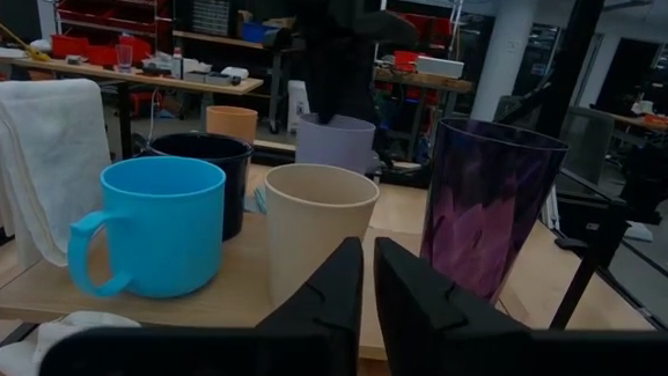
Is pixel (465,227) set back farther from the camera than pixel (508,75)?
(A) Yes
(B) No
=> B
Range to pixel (236,75)?
(A) 1.677 m
(B) 1.069 m
(C) 0.682 m
(D) 2.629 m
=> D
the depth at pixel (662,66)?
(A) 8.172 m
(B) 4.486 m
=> B
how far away is pixel (545,315) from the camera in this shot
(A) 0.078 m
(B) 0.416 m
(C) 0.136 m
(D) 0.238 m
=> B
Depth reading at pixel (58,304)?
(A) 0.432 m
(B) 0.273 m
=> B
